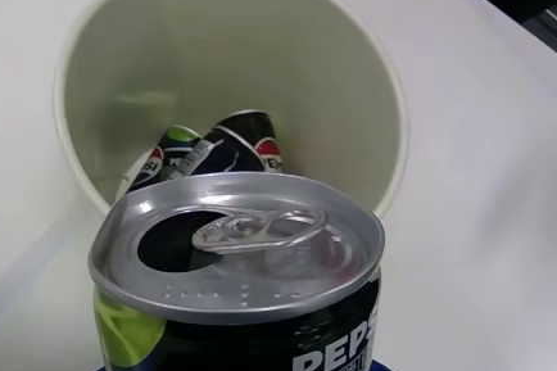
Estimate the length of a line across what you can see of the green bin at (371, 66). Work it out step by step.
Real size ≈ 19.6 cm
Edge pixels: (58, 84), (395, 86)
Apparent size = √((395 − 58)² + (86 − 84)²) = 337 px
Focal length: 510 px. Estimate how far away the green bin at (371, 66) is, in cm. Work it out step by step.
Depth = focal length × real size / apparent size = 510 × 19.6 / 337 = 29.7 cm
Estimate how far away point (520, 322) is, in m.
0.541
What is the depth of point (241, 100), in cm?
42.8
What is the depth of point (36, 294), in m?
0.443
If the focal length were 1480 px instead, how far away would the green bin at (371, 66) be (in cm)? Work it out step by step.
Depth = focal length × real size / apparent size = 1480 × 19.6 / 337 = 86.1 cm
